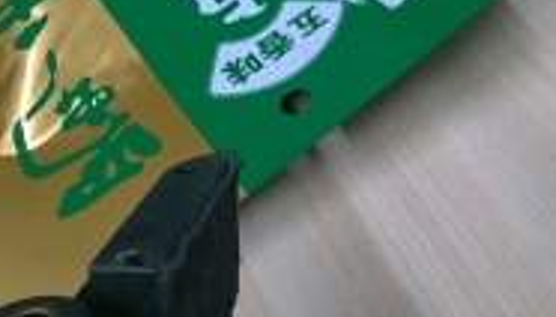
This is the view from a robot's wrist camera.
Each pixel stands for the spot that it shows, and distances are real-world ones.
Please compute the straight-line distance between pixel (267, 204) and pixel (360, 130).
I get 3.1 cm.
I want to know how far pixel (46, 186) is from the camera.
Its depth is about 17.1 cm.
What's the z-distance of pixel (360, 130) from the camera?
16.7 cm from the camera.
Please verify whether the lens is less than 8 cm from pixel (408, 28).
no
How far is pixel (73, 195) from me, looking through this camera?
Looks like 16.8 cm.
